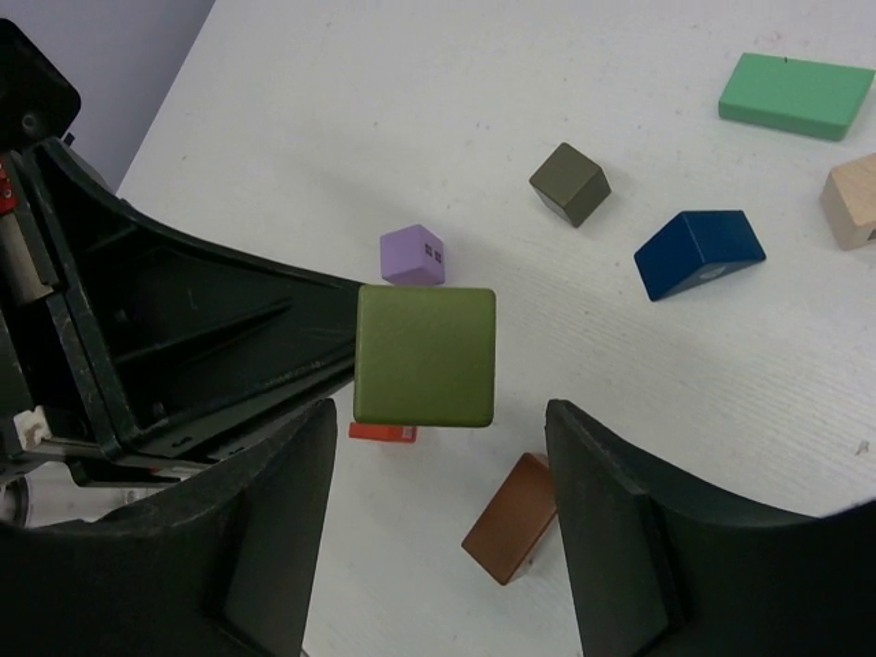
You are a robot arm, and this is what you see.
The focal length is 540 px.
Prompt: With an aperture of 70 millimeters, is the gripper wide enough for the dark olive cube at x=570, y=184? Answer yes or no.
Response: yes

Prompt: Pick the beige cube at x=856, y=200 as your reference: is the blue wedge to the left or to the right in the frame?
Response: left

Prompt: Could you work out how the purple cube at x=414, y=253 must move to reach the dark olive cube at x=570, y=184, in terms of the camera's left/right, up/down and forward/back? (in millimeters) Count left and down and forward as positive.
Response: -86, -32, -36

